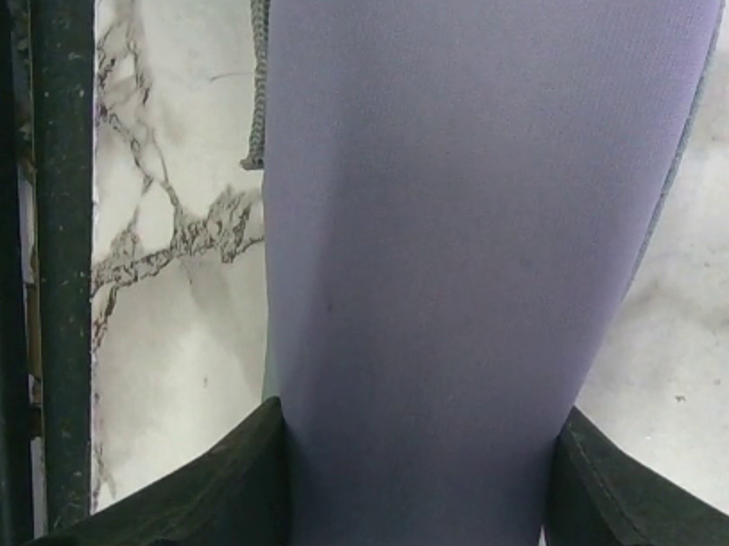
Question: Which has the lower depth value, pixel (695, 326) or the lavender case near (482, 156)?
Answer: The lavender case near (482, 156)

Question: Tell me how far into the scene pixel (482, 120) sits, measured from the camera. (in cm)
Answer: 9.6 cm

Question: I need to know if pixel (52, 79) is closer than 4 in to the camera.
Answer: No

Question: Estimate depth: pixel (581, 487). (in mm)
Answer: 96 mm

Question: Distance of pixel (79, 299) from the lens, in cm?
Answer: 21.5 cm

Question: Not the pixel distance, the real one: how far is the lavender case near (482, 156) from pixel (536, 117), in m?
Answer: 0.009 m

